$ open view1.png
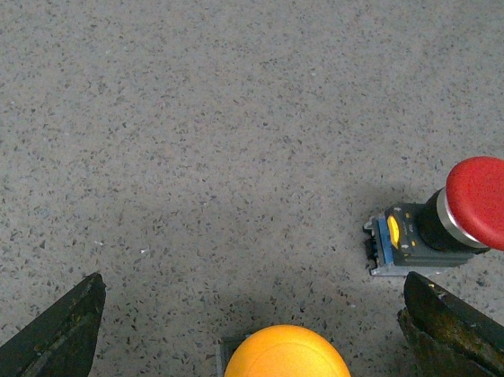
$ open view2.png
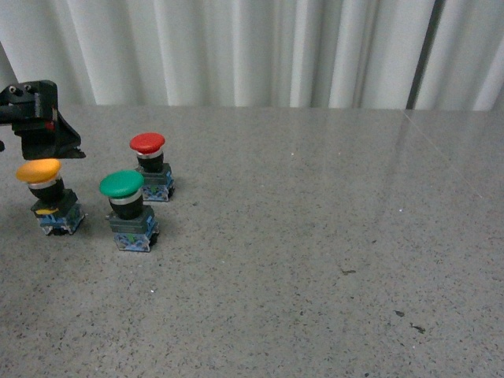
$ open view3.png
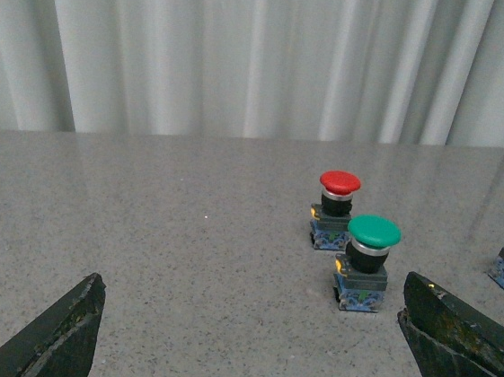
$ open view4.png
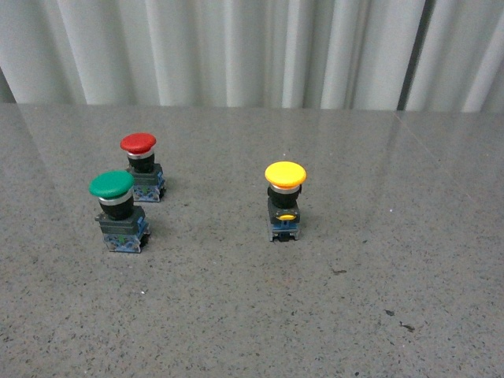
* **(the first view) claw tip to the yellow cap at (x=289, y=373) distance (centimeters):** 2.7
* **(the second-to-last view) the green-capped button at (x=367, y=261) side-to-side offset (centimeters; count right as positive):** +10.7
